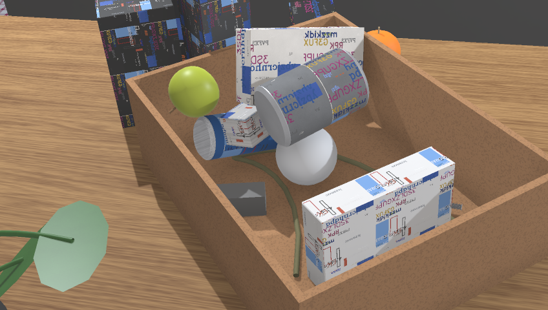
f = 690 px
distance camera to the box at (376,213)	67.2 centimetres
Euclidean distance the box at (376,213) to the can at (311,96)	14.7 centimetres
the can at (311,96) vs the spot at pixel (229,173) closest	The can at (311,96)
